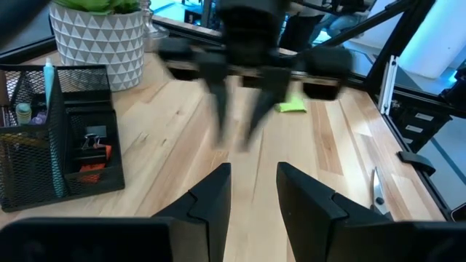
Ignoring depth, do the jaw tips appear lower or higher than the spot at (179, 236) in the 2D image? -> higher
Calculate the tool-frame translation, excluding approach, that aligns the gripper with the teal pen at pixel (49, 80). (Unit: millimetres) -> 195 mm left; 25 mm up
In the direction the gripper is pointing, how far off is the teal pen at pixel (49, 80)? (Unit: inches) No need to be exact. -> ~5 in
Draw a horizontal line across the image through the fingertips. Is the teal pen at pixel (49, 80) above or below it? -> above
